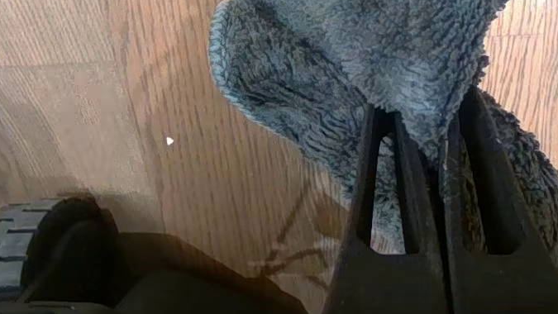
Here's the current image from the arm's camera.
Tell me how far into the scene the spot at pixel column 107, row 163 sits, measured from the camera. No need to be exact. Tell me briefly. Estimated at 56 centimetres.
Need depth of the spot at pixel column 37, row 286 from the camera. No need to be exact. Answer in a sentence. That's 48 centimetres.
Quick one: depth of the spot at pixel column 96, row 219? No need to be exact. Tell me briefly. 57 centimetres or so.
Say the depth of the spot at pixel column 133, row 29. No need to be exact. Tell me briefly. Roughly 48 centimetres.
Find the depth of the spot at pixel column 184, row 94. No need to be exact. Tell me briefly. Close to 51 centimetres.
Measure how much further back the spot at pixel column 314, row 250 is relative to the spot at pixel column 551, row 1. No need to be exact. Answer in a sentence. It's 17 centimetres farther away.
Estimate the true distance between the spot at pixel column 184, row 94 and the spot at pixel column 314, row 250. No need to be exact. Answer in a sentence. They're about 21 centimetres apart.
